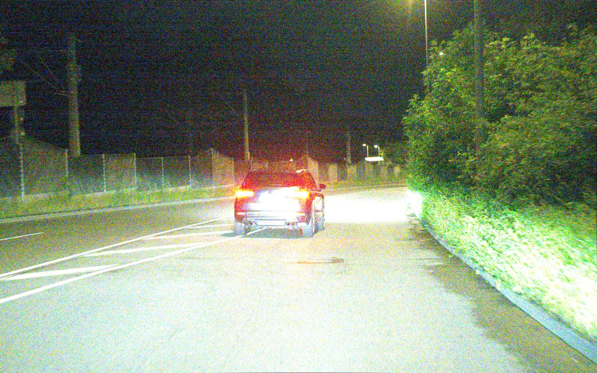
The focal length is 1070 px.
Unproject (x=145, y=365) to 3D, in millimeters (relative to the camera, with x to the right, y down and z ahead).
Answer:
(-1205, 1453, 8526)

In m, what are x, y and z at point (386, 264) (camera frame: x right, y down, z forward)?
(1.48, 1.35, 17.61)

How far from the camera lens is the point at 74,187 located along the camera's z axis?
128 ft

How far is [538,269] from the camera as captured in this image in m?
11.8

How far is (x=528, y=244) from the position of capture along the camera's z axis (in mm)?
12399

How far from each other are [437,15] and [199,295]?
4446 centimetres

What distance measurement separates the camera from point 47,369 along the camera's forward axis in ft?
27.2

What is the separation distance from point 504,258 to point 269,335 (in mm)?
3723

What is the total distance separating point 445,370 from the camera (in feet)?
27.7

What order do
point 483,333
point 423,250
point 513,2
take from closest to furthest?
point 483,333 → point 423,250 → point 513,2

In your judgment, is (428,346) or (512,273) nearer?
(428,346)

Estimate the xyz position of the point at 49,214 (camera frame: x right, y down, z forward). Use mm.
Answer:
(-7959, 1031, 34377)

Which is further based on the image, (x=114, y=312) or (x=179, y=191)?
(x=179, y=191)

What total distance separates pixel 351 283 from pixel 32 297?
14.3 feet

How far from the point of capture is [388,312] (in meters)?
11.8

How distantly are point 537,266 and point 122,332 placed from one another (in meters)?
4.65

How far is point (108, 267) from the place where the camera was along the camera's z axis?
16.7 m

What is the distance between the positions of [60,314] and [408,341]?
3849 millimetres

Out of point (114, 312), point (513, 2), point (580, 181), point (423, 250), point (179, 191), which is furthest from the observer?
point (513, 2)

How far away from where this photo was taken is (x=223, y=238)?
24105 millimetres

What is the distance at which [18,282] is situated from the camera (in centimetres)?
1454

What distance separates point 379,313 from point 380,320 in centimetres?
60

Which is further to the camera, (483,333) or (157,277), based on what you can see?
(157,277)
